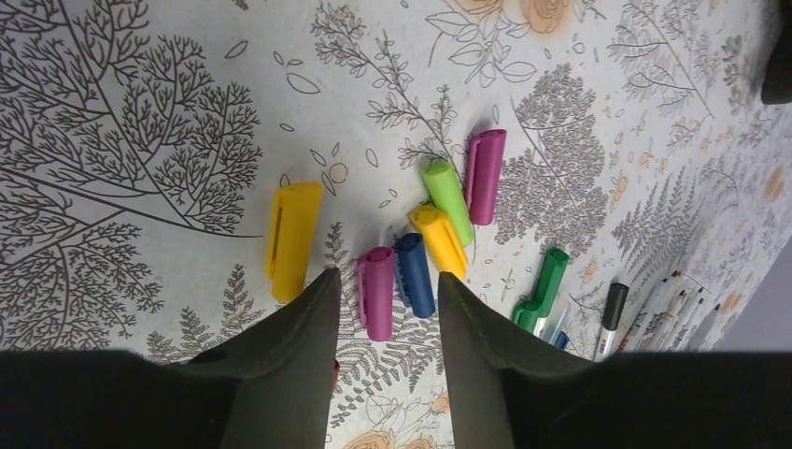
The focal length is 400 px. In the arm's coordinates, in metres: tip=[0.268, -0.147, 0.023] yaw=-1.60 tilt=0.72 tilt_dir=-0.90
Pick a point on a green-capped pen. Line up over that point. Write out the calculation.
Green-capped pen: at (441, 181)
Spot straight below the gripper: (381, 271)
Offset right in the picture ≈ 0.027 m
Offset up in the picture ≈ 0.031 m
Picture right, in the arm's axes = (cos(yaw), sin(yaw)) = (cos(-1.60), sin(-1.60)) = (-0.029, -1.000)
Picture up, in the arm's axes = (-sin(yaw), cos(yaw)) = (1.000, -0.029)
Move = offset right × picture right + offset up × picture up = 0.027 × (-0.029, -1.000) + 0.031 × (1.000, -0.029) = (0.030, -0.028) m
Target = tip + move = (0.268, -0.147) + (0.030, -0.028) = (0.298, -0.175) m
Distance to move = √(0.030² + (-0.028)²) = 0.041 m
Already lined up (within 0.02 m)? 0.041 ≥ 0.02, so no
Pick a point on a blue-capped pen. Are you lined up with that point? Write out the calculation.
Blue-capped pen: at (414, 281)
Spot straight below the gripper: (381, 271)
Offset right in the picture ≈ 0.016 m
Offset up in the picture ≈ -0.010 m
Picture right, in the arm's axes = (cos(yaw), sin(yaw)) = (cos(-1.60), sin(-1.60)) = (-0.029, -1.000)
Picture up, in the arm's axes = (-sin(yaw), cos(yaw)) = (1.000, -0.029)
Move = offset right × picture right + offset up × picture up = 0.016 × (-0.029, -1.000) + (-0.010) × (1.000, -0.029) = (-0.010, -0.016) m
Target = tip + move = (0.268, -0.147) + (-0.010, -0.016) = (0.258, -0.163) m
Distance to move = √((-0.010)² + (-0.016)²) = 0.019 m
Lined up (within 0.02 m)? 0.019 < 0.02, so yes
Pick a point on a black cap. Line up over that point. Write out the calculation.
Black cap: at (617, 294)
Spot straight below the gripper: (381, 271)
Offset right in the picture ≈ 0.209 m
Offset up in the picture ≈ -0.090 m
Picture right, in the arm's axes = (cos(yaw), sin(yaw)) = (cos(-1.60), sin(-1.60)) = (-0.029, -1.000)
Picture up, in the arm's axes = (-sin(yaw), cos(yaw)) = (1.000, -0.029)
Move = offset right × picture right + offset up × picture up = 0.209 × (-0.029, -1.000) + (-0.090) × (1.000, -0.029) = (-0.096, -0.206) m
Target = tip + move = (0.268, -0.147) + (-0.096, -0.206) = (0.172, -0.353) m
Distance to move = √((-0.096)² + (-0.206)²) = 0.227 m
Already lined up (within 0.02 m)? 0.227 ≥ 0.02, so no
